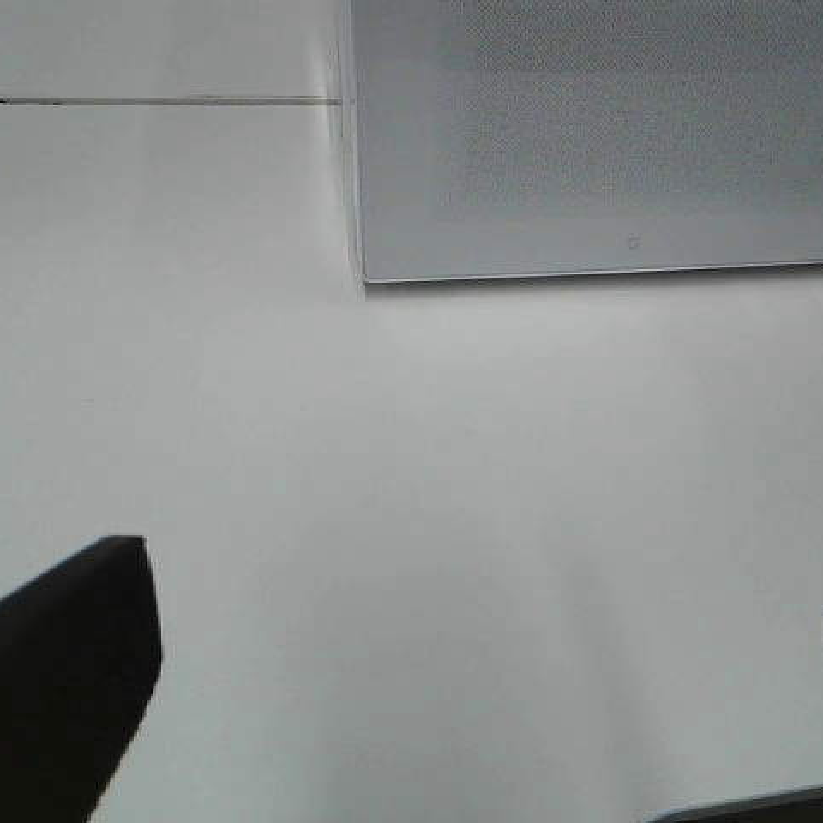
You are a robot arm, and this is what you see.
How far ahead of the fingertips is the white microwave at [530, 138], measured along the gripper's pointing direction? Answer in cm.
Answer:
36.1 cm
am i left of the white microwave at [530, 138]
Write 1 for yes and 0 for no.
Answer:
1
